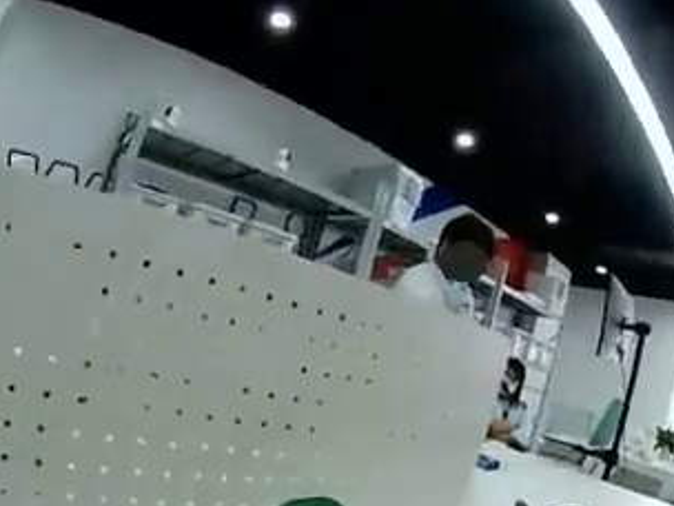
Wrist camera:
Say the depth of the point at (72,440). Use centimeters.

27.4 cm

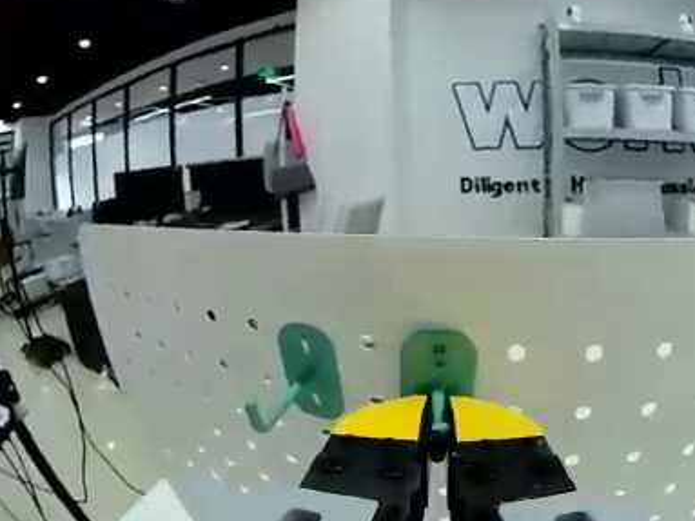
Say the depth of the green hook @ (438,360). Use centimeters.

12.2 cm

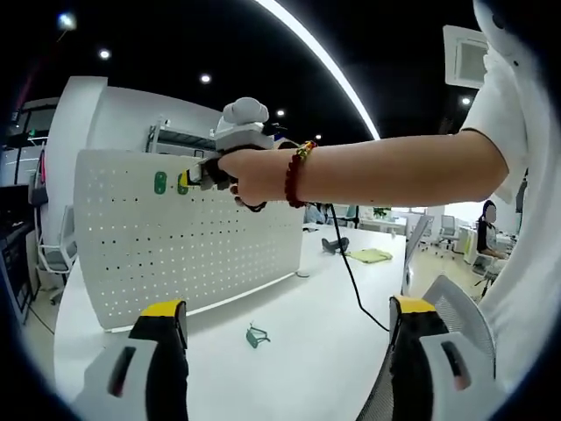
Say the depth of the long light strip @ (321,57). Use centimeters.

141.4 cm

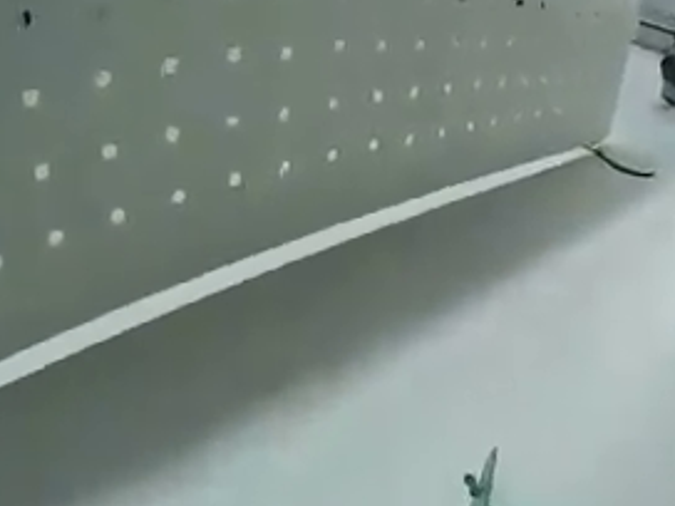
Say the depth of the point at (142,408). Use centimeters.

17.3 cm

